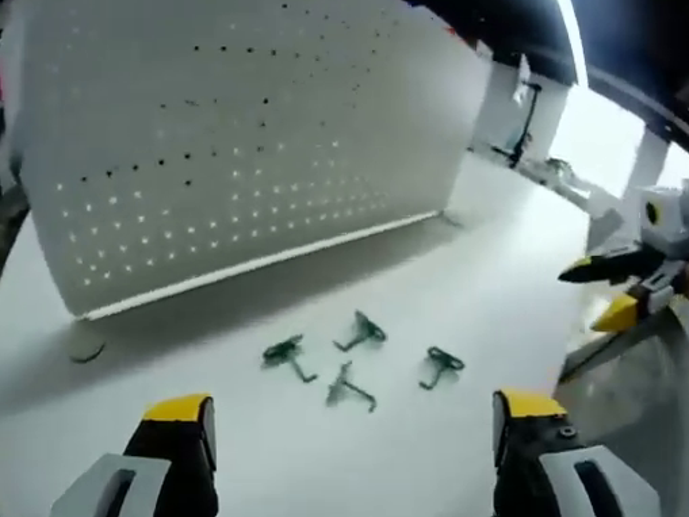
Can you tell if pixel 477,31 is closer to the camera than pixel 446,356?
no

Pixel 251,96 from pixel 485,49, distance (centimeters)?
531.0 cm

Work out how far pixel 218,77 is from pixel 446,356. (Unit: centimeters)
34.6 cm

Depth reading at pixel 251,96 (centimeters)?
23.2 cm

Can you measure pixel 149,183 to pixel 477,31 (centimeters)?
514.4 cm

